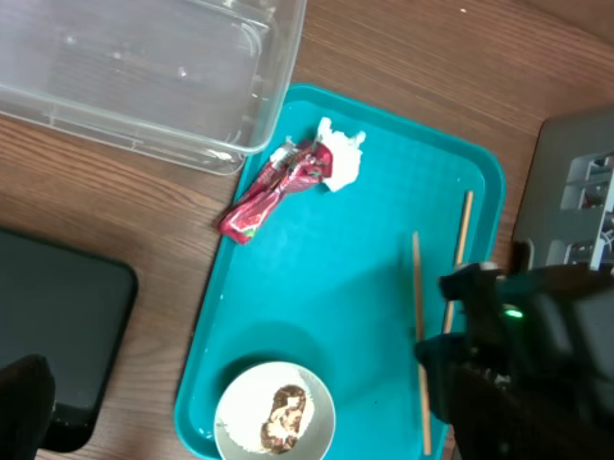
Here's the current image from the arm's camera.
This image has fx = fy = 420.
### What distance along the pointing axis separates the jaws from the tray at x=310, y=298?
roughly 0.311 meters

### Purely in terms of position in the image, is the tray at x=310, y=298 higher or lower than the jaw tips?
higher

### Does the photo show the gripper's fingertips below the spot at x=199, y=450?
no

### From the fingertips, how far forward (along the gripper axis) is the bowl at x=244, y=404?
roughly 0.236 meters

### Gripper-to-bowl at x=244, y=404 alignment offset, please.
0.008 meters left, 0.277 meters down

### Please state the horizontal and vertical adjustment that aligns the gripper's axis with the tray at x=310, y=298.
0.064 meters right, 0.197 meters down

